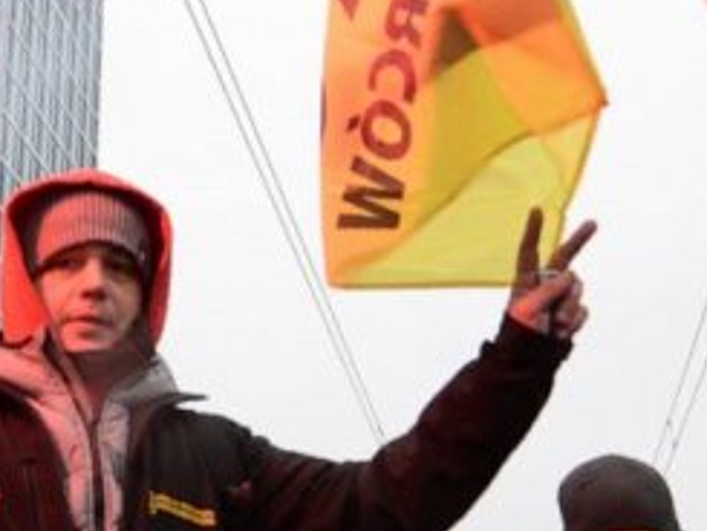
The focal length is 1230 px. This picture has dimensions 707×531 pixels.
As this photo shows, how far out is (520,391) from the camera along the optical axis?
2.11 m

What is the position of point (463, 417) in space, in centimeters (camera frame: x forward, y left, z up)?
(211, -17, -24)

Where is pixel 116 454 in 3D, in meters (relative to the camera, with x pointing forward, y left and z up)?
(2.07, 0.40, -0.32)

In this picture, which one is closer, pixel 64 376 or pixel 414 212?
pixel 64 376

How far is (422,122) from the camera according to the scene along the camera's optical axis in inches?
110

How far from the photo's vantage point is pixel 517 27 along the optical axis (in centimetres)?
271

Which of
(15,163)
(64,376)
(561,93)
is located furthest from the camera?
(15,163)

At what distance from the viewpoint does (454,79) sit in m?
2.77

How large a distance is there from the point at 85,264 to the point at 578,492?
1782 mm

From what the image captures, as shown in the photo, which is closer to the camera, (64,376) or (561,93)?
(64,376)

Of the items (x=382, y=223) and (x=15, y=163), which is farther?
(x=15, y=163)

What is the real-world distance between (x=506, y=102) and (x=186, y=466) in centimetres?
108

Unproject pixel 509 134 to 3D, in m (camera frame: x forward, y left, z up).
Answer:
(2.68, -0.32, 0.28)

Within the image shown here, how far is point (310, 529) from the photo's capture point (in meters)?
2.24

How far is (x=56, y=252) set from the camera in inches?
91.3

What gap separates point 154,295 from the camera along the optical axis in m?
2.49

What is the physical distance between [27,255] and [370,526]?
850mm

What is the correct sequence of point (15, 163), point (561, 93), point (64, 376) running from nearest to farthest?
point (64, 376) < point (561, 93) < point (15, 163)

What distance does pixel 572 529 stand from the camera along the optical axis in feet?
11.5

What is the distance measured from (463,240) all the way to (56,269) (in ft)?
2.85

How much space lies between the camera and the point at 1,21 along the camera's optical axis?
227 feet

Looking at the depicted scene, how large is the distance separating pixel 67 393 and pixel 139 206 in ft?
1.55

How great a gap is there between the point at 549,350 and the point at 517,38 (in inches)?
33.6
